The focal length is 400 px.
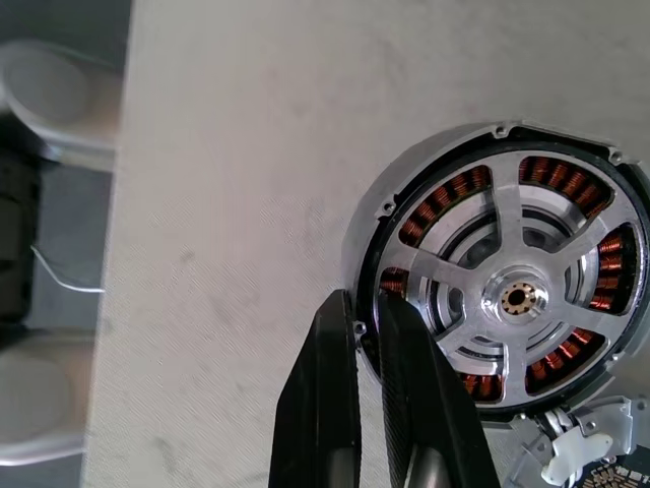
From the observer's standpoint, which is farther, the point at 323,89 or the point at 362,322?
the point at 323,89

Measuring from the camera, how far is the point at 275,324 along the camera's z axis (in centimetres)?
16.8

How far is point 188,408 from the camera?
168mm

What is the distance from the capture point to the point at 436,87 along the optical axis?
0.169 metres

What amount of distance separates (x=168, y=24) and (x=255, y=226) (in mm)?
109

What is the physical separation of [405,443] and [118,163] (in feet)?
0.566

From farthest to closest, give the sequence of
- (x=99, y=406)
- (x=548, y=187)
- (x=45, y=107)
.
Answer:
(x=45, y=107), (x=99, y=406), (x=548, y=187)

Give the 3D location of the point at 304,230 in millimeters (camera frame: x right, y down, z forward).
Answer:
(-7, -6, 170)

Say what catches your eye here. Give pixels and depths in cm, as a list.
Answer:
- motor housing [379,219]: 9.5 cm
- spoked rotor [514,299]: 9.7 cm

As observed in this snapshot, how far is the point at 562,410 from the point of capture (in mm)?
106

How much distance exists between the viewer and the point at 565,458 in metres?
0.109

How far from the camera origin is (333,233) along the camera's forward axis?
16.9 cm

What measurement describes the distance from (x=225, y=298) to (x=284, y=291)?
0.026 meters

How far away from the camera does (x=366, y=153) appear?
0.169 meters

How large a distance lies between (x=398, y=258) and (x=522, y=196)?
0.035 meters

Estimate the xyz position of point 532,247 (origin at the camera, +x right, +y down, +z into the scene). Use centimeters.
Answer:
(5.1, 0.1, 9.5)

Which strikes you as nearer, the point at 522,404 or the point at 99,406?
the point at 522,404

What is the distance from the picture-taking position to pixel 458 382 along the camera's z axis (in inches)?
2.82
